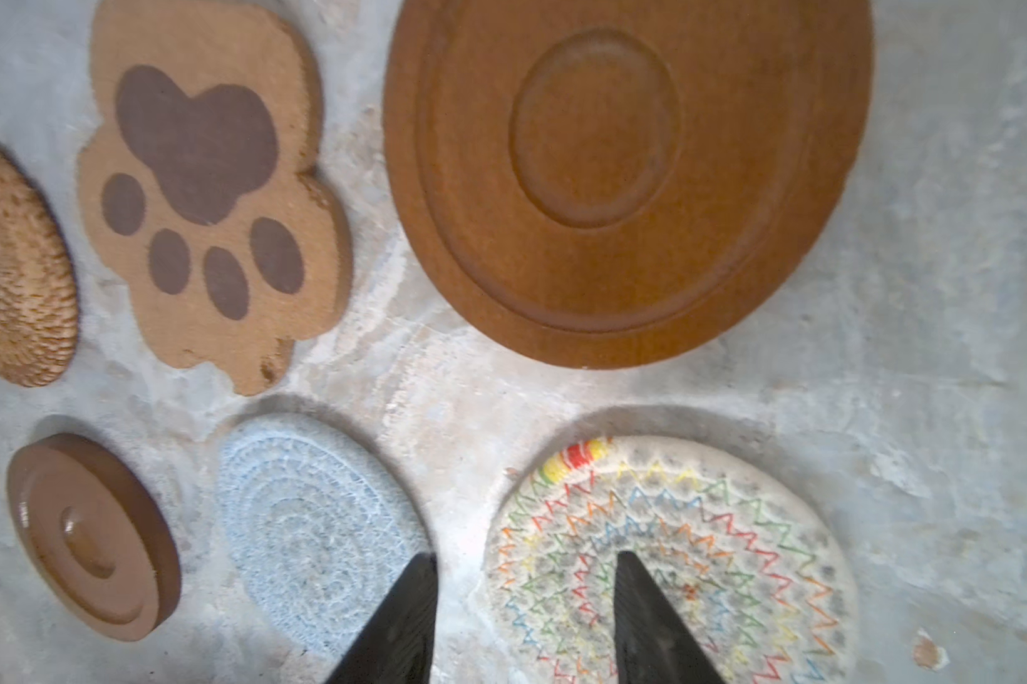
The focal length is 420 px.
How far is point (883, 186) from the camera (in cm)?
9.3
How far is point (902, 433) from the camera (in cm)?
10.3
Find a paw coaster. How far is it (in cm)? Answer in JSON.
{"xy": [218, 226], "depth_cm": 14.1}
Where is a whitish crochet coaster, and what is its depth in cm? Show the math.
Position in the image: (744, 560)
Endpoints: (485, 560), (844, 560)
Size in the image = 844 - 485 = 359 px
Physical size ≈ 10.3 cm
Depth = focal length * physical size / size in the image = 420 * 10.3 / 359 = 12.1 cm
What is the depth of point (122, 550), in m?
0.209
